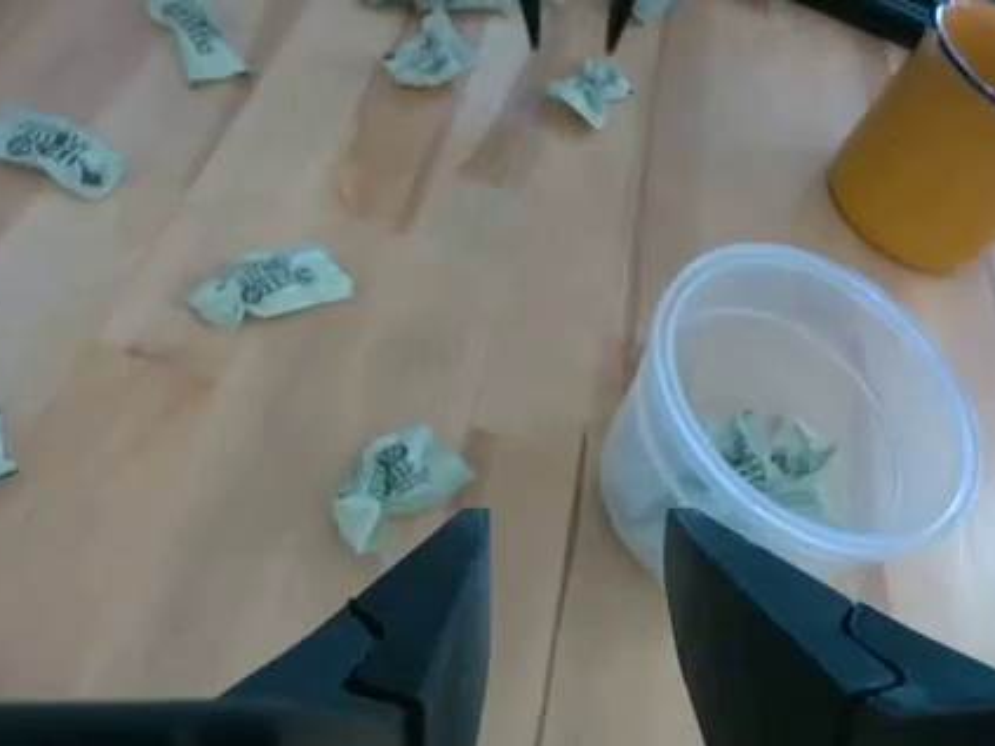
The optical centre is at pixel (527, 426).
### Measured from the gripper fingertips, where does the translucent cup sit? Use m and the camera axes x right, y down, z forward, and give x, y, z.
(0.081, -0.046, 0.163)

